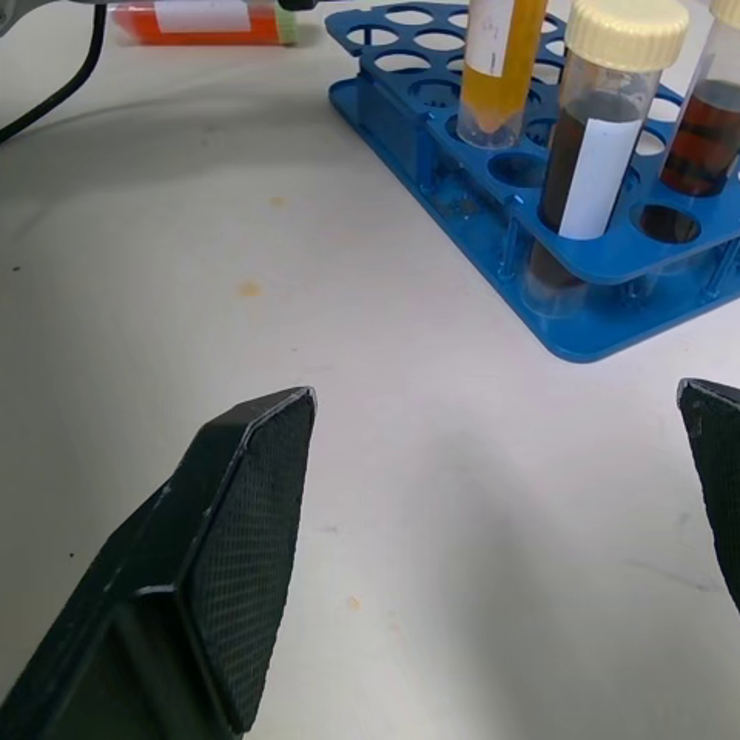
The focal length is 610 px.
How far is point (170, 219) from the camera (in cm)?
27.7
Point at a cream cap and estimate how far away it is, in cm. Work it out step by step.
Pixel: (618, 34)
Endpoints: (566, 36), (683, 36)
Span in the image = 683 - 566 = 117 px
Real span ~ 3.4 cm
Distance from the camera = focal length * real span / span in the image = 610 * 3.4 / 117 = 17.7 cm
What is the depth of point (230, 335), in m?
0.237
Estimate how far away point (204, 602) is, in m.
0.060
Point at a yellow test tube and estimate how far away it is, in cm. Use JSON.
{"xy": [504, 26], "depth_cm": 22.9}
